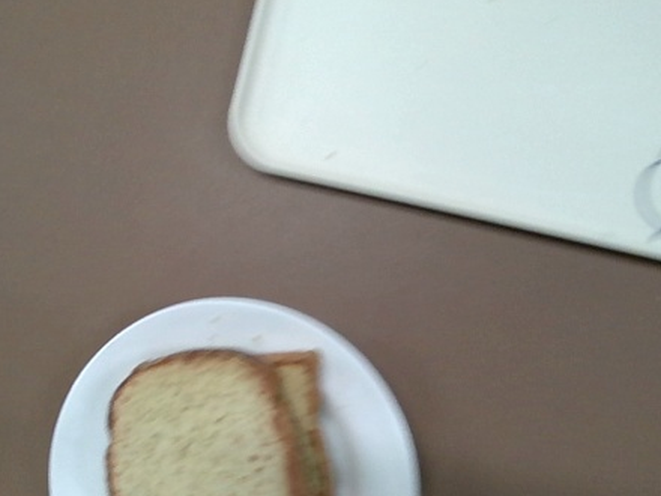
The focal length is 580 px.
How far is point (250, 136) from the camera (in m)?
0.368
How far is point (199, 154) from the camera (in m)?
0.373
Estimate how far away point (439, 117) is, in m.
0.352
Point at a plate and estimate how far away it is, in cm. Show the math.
Pixel: (371, 453)
Endpoints: (50, 480), (418, 480)
Size in the image = 418 - 50 = 368 px
True size: about 21.8 cm
Depth = focal length * true size / size in the image = 580 * 21.8 / 368 = 34.4 cm
